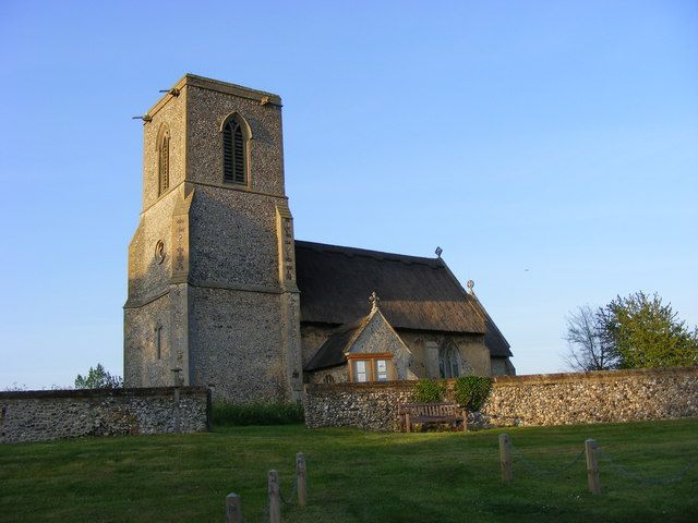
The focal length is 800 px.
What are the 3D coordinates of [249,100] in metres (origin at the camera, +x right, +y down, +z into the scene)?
(-5.01, -8.07, 40.38)

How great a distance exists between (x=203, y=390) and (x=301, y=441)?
12.7 feet

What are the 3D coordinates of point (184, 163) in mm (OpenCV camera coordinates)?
(-7584, -4510, 37188)

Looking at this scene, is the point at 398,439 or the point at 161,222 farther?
the point at 161,222

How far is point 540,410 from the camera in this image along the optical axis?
26500mm

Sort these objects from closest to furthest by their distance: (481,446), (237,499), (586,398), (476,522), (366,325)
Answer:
(237,499) → (476,522) → (481,446) → (586,398) → (366,325)

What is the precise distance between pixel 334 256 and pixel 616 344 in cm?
1702

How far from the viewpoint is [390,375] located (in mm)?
34750

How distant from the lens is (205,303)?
1375 inches

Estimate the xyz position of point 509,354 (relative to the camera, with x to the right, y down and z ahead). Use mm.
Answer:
(9450, 5478, 47281)

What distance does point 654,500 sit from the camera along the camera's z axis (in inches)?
518

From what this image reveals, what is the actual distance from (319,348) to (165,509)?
2456cm

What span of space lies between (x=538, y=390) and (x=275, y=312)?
14.3 meters

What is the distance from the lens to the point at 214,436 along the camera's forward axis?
2227cm

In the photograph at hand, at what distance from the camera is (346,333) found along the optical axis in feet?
120

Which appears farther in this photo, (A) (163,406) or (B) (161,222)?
(B) (161,222)

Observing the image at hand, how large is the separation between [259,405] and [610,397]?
13.5m

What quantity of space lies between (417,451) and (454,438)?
2665 millimetres

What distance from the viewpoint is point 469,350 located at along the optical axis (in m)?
43.9

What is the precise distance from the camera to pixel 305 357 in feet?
124

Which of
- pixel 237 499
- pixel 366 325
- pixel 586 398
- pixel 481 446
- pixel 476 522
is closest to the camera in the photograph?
pixel 237 499

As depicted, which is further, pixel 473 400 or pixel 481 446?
pixel 473 400

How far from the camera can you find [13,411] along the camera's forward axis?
21875mm
